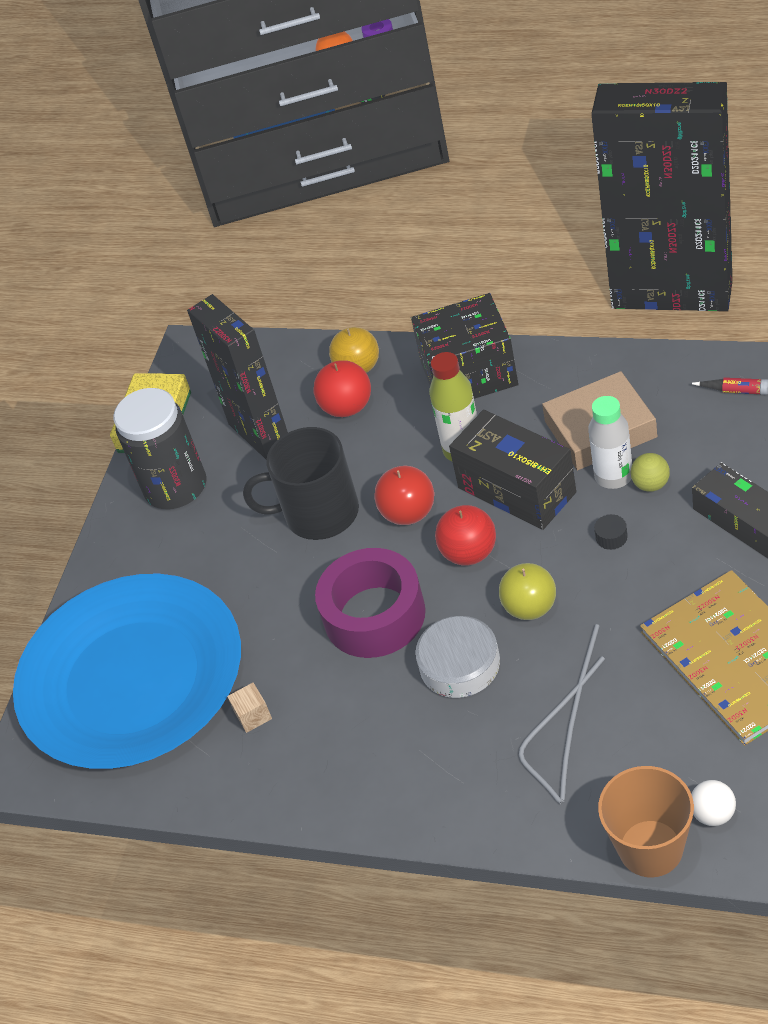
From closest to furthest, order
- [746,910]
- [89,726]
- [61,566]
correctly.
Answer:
1. [746,910]
2. [89,726]
3. [61,566]

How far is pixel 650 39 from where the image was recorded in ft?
12.831

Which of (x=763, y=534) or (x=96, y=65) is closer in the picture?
(x=763, y=534)

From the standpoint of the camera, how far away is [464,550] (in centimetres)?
179.7

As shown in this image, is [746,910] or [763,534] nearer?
[746,910]

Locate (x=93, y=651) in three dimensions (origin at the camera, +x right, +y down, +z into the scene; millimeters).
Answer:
(-321, 154, 1849)

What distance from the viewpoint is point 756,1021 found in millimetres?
2378

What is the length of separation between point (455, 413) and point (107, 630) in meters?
0.458

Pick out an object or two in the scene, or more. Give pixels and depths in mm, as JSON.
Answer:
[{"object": "can", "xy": [458, 656], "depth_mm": 1718}]

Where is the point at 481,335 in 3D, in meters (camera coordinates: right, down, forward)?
(0.114, -0.206, 1.952)

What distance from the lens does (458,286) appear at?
3482 mm

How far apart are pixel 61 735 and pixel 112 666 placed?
0.328 feet

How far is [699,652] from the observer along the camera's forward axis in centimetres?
169.6

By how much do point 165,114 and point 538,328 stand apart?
4.106 feet

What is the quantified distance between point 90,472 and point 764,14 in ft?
6.265

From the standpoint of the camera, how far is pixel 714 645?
1698 millimetres

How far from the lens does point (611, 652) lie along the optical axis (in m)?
1.730

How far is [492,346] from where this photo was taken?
194.3cm
